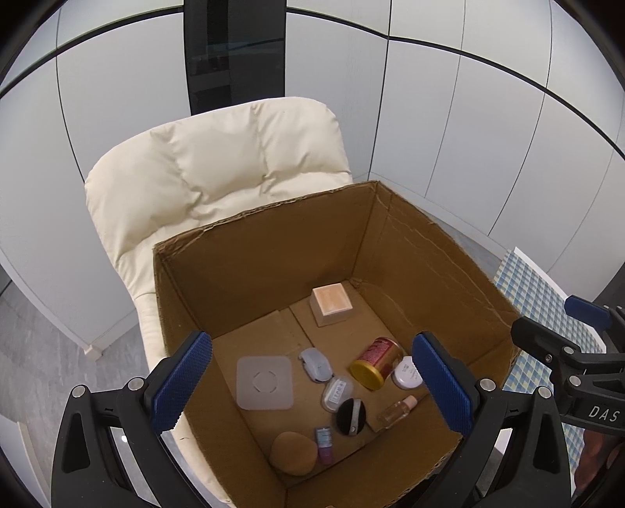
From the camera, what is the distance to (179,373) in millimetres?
74

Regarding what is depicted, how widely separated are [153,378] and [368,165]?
165.8 cm

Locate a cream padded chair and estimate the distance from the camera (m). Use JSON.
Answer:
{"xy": [219, 164], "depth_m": 0.377}

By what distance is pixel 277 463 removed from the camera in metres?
0.23

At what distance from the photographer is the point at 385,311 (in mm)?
396

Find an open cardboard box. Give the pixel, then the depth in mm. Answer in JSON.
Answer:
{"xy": [438, 250], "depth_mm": 266}

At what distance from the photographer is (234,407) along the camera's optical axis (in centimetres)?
26.8

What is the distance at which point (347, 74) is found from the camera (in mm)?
865

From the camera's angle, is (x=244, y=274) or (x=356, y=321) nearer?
(x=244, y=274)

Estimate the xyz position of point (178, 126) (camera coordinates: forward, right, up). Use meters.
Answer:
(0.318, -0.228, 0.238)

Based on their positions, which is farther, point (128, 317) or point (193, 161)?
point (128, 317)

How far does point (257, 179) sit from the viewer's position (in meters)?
0.44

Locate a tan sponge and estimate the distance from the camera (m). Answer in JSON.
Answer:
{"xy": [294, 453], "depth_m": 0.242}

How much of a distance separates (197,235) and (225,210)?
21.5cm

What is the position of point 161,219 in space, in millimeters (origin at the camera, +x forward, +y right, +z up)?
(327, -238, 72)

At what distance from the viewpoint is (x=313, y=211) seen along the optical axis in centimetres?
28.8

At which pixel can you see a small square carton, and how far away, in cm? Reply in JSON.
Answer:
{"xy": [331, 305], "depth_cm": 36.6}

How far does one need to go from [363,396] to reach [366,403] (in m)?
0.01

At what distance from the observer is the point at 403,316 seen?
1.197 ft

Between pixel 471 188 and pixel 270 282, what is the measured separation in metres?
1.29

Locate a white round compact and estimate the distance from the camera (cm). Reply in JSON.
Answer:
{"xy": [406, 378], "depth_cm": 32.0}
